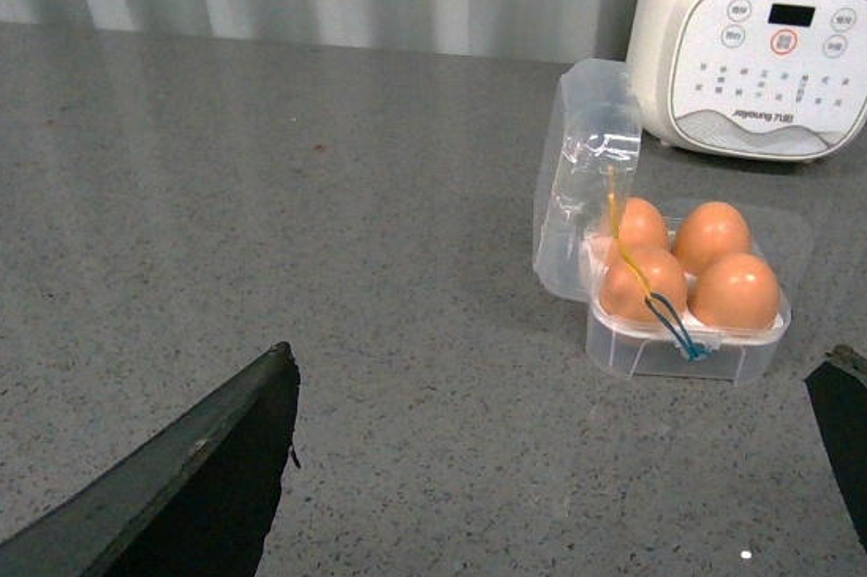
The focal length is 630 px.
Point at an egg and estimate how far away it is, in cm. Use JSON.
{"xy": [736, 296], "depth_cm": 29.9}
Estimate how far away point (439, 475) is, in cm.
26.3
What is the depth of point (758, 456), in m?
0.280
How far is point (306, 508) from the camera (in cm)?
24.8
